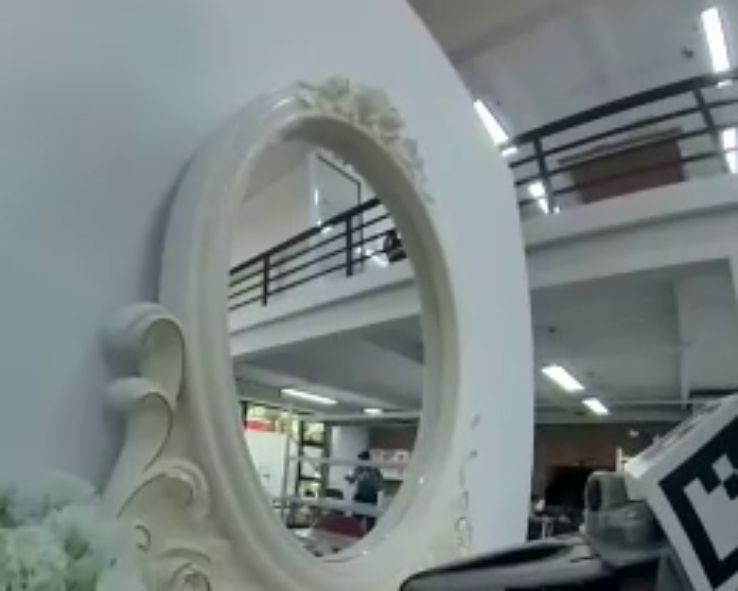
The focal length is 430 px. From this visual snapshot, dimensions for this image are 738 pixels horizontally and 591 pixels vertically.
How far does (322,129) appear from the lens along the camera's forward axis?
2.009 ft

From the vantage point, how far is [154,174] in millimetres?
415

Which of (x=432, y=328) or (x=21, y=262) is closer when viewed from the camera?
(x=21, y=262)

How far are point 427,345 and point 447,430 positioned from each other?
0.149m

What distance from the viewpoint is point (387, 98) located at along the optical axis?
70.4 cm

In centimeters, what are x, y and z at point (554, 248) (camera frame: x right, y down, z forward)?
(130.5, -35.8, 330.5)

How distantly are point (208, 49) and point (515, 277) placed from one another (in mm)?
959

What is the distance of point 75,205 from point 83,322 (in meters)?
0.112

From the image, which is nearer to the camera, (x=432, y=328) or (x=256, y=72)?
(x=256, y=72)

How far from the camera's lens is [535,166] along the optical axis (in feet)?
12.188

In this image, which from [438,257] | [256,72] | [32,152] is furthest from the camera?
[438,257]

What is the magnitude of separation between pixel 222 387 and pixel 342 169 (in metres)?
0.433

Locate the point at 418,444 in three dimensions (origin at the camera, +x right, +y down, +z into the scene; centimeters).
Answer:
(8.9, 23.1, 69.5)

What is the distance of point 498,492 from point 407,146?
0.659 metres

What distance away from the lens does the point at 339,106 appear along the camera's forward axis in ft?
2.017

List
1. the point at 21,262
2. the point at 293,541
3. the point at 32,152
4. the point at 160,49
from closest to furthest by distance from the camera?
1. the point at 21,262
2. the point at 32,152
3. the point at 293,541
4. the point at 160,49

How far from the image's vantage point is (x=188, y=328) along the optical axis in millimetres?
338

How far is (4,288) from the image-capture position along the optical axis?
26.6cm

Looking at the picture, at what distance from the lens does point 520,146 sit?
3.828m

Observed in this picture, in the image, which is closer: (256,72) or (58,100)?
(58,100)

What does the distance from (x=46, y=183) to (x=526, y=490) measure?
119.7 centimetres

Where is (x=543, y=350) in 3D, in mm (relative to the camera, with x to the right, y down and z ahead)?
(1846, 504, 4823)

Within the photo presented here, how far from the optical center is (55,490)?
192 millimetres
